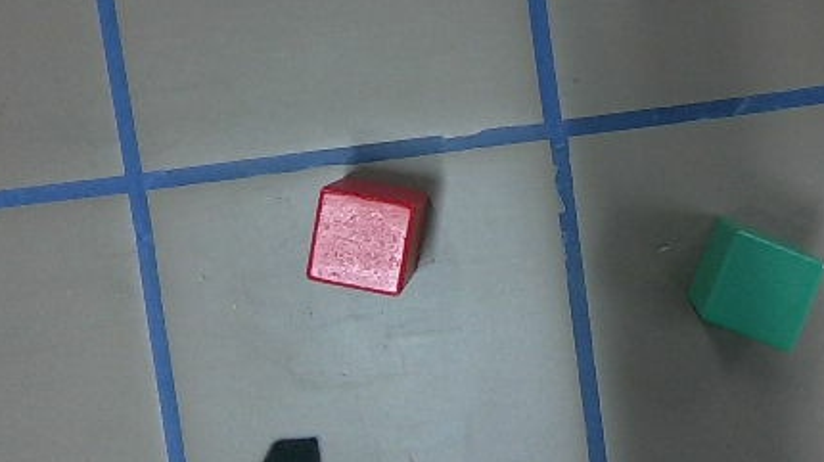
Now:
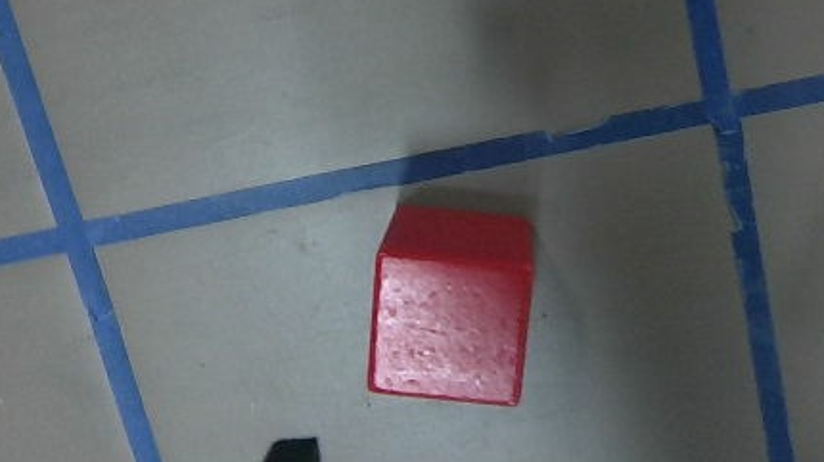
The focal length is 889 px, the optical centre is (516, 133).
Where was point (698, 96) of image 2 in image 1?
[541, 120]
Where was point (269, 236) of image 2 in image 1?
[259, 192]
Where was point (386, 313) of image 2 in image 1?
[322, 227]
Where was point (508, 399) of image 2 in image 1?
[394, 290]
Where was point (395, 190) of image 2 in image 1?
[343, 167]
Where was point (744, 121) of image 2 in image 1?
[570, 139]
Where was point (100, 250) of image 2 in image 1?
[150, 193]
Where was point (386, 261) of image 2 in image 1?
[326, 194]
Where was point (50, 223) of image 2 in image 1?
[121, 172]
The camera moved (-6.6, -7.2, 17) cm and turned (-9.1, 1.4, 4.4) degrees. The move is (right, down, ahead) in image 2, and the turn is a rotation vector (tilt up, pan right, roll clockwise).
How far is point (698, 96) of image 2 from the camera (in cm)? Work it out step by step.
In image 1: (541, 120)
Lens distortion: small
Corrected for the turn = (541, 120) rotated by (9.1, -1.4, -4.4) degrees = (513, -24)
Disparity in x = 513 - 698 = -185 px
Pixels from centre = 513 - 516 = -3 px
Depth = (focal length * move right - pixels from centre * move ahead) / disparity = (889 * (-6.6) - (-3) * 17) / (-185) = (-5867.4 - (-51)) / (-185) = -5816.4 / (-185) = 31.4 cm
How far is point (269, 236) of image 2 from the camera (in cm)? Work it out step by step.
In image 1: (259, 192)
Lens distortion: small
Corrected for the turn = (259, 192) rotated by (9.1, -1.4, -4.4) degrees = (235, 71)
Disparity in y = 71 - 236 = -165 px
Pixels from centre = 71 - 133 = -62 px
Depth = (focal length * move down - pixels from centre * move ahead) / disparity = (889 * (-7.2) - (-62) * 17) / (-165) = (-6400.8 - (-1054)) / (-165) = -5346.8 / (-165) = 32.4 cm
